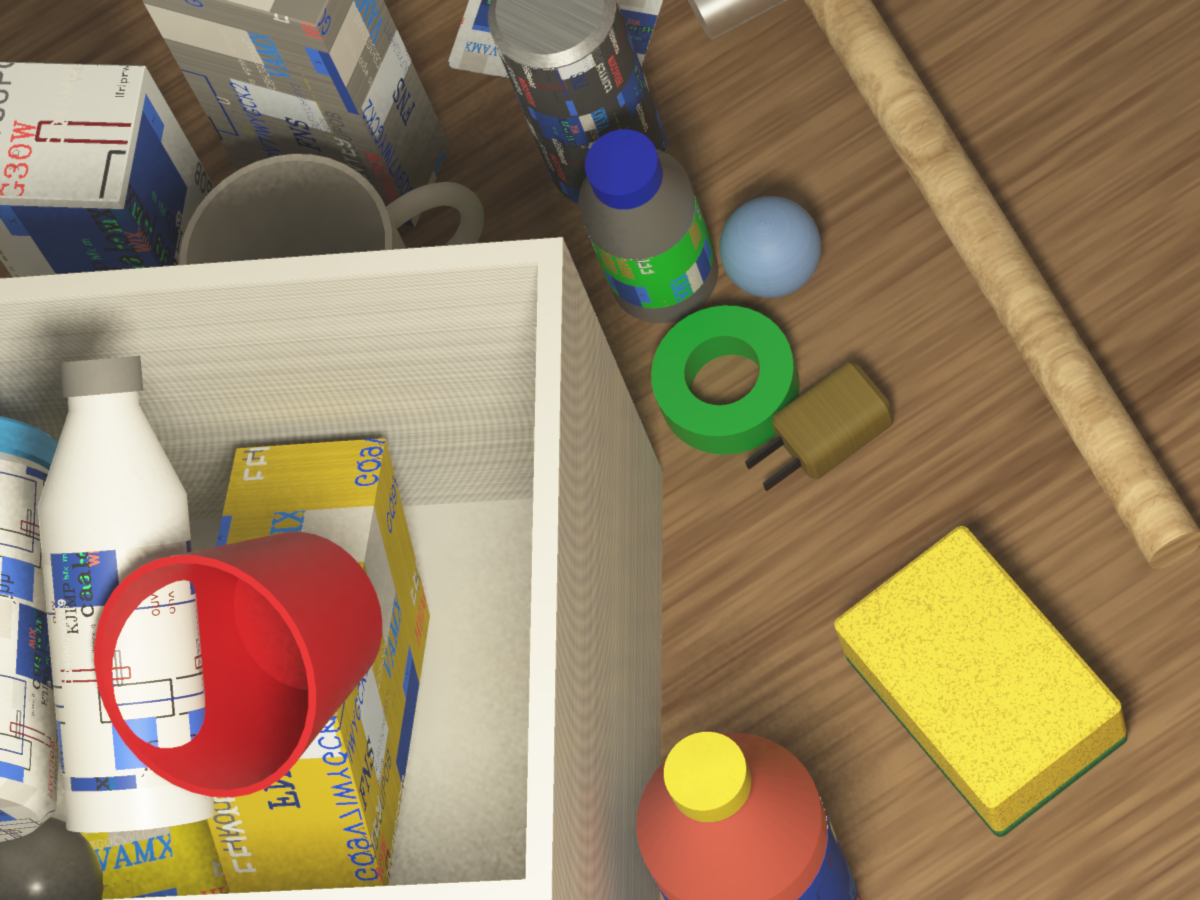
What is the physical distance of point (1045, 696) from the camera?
1.703 meters

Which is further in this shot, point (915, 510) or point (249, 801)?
point (915, 510)

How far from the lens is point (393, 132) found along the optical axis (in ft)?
6.009

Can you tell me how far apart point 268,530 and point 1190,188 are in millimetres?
420

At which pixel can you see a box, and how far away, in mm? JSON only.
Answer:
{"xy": [91, 170], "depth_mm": 1777}

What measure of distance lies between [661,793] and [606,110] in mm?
331

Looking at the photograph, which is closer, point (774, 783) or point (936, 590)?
point (774, 783)

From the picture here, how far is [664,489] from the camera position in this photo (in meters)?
1.813

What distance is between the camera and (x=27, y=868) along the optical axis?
169.0 centimetres

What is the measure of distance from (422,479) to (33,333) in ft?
0.654

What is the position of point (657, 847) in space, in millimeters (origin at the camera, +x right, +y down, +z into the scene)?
(21, 147, 1603)

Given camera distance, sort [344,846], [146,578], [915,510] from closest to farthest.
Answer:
[146,578], [344,846], [915,510]

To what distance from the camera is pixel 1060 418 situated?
177.7 cm

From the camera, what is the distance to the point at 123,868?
174.3 cm

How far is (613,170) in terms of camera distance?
5.777ft

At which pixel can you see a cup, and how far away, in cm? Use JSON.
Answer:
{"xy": [254, 655], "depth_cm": 163.6}

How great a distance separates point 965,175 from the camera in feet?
5.969

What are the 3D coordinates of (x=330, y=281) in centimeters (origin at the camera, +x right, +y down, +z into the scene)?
(-10.1, -6.3, 163.4)

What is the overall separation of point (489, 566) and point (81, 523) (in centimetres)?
27.0
